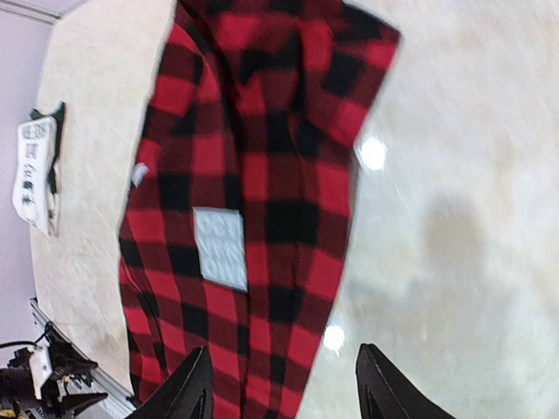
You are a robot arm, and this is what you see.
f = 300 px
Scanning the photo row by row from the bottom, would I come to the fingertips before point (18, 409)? No.
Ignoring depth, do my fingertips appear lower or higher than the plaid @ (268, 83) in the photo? Lower.
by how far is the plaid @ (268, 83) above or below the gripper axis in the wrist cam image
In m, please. Up: 0.084 m.
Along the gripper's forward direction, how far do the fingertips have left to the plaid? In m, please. 0.197 m.
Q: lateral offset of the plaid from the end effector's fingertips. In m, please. Left: 0.011 m.
